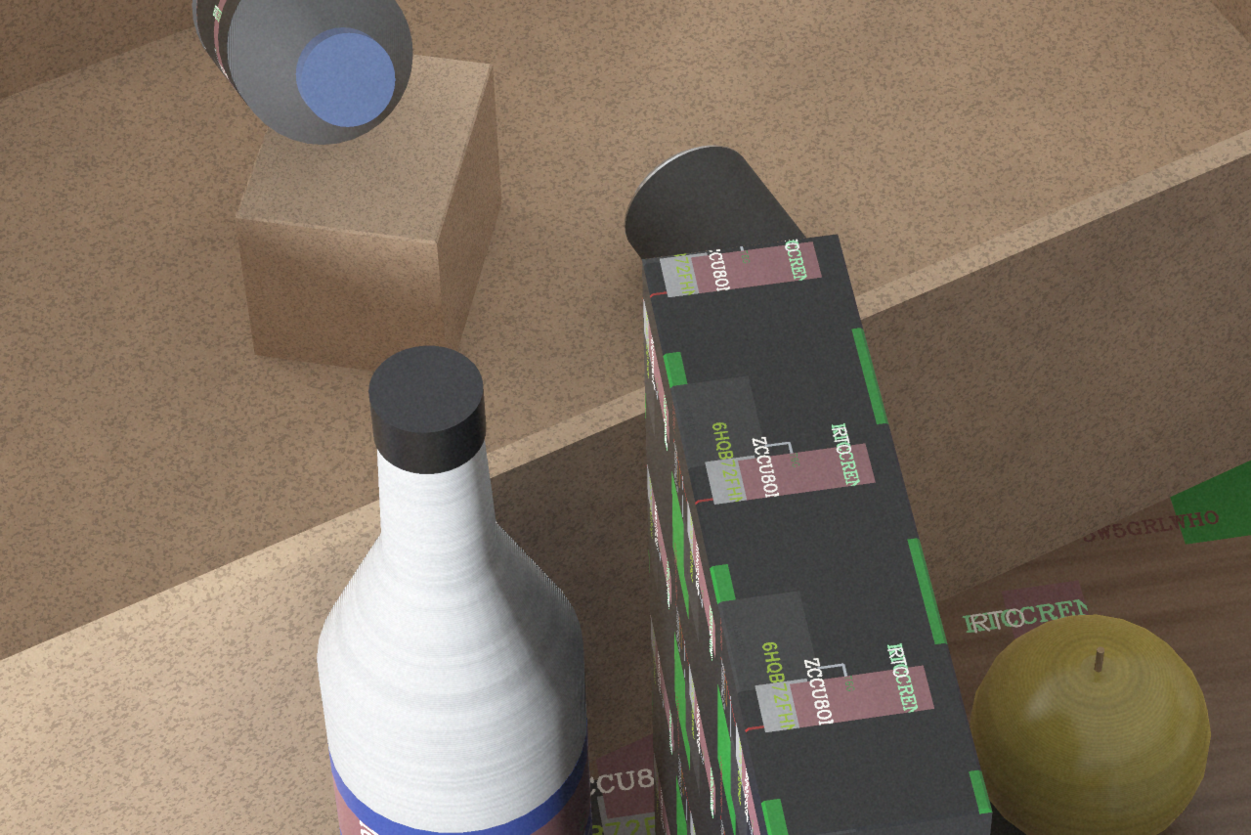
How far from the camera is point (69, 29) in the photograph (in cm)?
145.2

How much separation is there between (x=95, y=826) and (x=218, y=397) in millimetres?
257

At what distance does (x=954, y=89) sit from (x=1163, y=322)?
9.40 inches

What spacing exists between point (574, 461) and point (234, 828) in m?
0.167

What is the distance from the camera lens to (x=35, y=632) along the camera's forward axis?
129.0cm

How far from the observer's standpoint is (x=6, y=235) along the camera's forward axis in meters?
1.412

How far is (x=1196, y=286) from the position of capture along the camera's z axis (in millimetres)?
1236

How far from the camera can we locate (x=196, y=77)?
1.465m

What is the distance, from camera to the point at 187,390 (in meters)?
1.360

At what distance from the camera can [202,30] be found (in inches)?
51.55

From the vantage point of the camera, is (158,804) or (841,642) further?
(158,804)

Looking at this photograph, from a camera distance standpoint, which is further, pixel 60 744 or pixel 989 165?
pixel 989 165

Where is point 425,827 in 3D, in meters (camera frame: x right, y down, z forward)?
(-0.057, 0.117, 1.057)

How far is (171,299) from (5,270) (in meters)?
0.066

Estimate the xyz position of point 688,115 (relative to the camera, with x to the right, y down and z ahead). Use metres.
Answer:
(0.025, -0.118, 1.446)

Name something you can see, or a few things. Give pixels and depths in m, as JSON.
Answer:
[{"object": "bottle", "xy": [450, 638], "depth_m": 1.013}]

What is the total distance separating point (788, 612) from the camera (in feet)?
3.031

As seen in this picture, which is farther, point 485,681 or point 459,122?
point 459,122
